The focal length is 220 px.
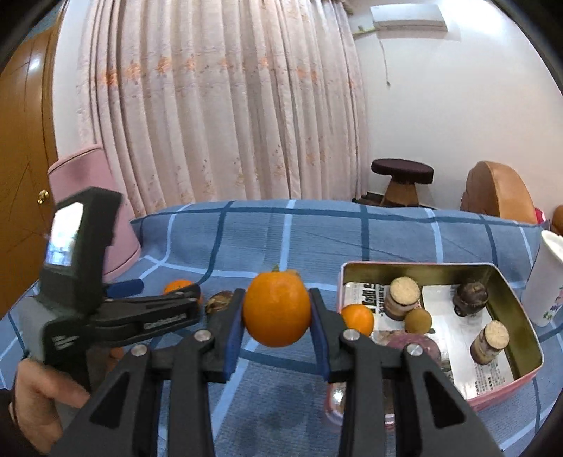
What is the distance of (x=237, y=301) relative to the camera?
0.103m

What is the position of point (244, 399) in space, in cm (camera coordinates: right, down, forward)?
(-2.4, 12.5, 13.5)

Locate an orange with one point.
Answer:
(277, 308)

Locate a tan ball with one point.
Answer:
[418, 320]

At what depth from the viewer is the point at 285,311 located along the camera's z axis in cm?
9.5

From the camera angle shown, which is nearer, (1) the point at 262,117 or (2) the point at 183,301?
(2) the point at 183,301

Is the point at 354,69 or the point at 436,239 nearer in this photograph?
the point at 436,239

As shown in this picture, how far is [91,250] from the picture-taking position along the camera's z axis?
93 millimetres

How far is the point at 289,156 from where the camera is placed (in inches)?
54.45

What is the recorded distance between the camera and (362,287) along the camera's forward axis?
0.214m

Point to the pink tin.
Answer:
[526,378]

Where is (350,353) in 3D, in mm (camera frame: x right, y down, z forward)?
(28, 42, 69)

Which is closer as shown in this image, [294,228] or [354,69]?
[294,228]

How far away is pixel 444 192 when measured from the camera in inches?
70.03

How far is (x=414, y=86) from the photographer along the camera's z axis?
4.710ft

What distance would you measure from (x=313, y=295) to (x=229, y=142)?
3.809 feet

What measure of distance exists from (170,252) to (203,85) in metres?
1.036

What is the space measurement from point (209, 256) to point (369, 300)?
0.737 ft

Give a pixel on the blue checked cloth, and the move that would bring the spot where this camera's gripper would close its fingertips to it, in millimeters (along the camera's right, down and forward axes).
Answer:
[246,239], offset (-41, -38, 177)

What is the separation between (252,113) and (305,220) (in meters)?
1.142

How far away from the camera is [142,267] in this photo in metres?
0.311
